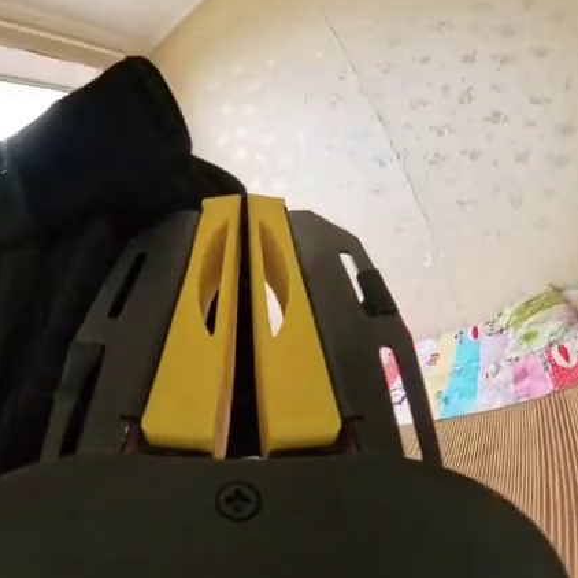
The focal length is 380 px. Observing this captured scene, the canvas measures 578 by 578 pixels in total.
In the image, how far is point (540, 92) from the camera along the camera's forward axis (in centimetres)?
127.1

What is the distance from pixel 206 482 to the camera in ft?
0.173

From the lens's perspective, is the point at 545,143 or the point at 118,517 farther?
the point at 545,143

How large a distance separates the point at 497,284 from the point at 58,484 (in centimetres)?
180.2

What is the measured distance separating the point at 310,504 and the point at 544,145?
1.766m

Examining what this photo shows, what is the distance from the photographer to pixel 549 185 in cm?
137.0

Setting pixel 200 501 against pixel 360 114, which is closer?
pixel 200 501

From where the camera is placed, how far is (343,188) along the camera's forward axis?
192.0 centimetres

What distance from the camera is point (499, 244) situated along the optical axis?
1551mm

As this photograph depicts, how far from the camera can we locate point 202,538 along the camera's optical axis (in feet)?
0.155

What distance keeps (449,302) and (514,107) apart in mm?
893

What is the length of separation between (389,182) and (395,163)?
9.5 cm

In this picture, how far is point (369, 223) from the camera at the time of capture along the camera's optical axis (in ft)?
6.186

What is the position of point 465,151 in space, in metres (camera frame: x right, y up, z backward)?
(0.793, 0.565, -1.535)

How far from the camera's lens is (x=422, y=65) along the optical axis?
1.498m

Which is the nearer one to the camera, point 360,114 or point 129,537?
point 129,537

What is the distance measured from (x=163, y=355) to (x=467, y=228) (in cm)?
176.6

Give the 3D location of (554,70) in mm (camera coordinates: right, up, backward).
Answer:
(1129, 806, -1206)

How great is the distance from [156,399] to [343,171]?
194.4 centimetres

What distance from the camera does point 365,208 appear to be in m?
1.879

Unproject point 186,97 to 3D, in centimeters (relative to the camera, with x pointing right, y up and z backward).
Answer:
(-68.8, 129.0, -232.9)
